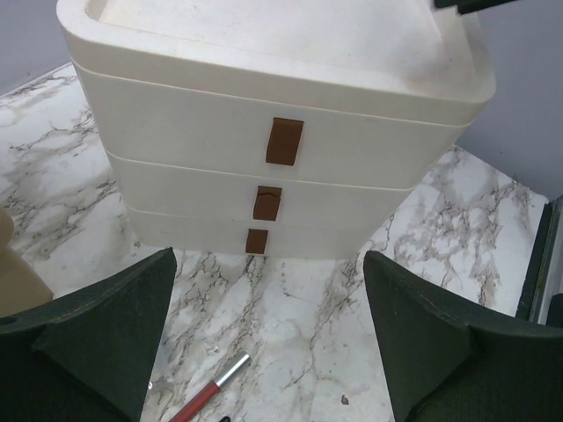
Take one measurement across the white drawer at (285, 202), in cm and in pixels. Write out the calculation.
True size: about 24.6 cm
Endpoints: (118, 181), (389, 215)
Size in the image = sqrt((389 - 118)^2 + (215 - 181)^2) = 273 px
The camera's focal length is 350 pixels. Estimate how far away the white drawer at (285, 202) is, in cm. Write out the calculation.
Distance from the camera = focal length * true size / size in the image = 350 * 24.6 / 273 = 31.5 cm
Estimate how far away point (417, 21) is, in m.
0.274
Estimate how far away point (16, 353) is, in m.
0.062
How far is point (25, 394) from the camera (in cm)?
6.5
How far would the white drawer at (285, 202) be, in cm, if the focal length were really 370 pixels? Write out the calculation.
Distance from the camera = focal length * true size / size in the image = 370 * 24.6 / 273 = 33.3 cm
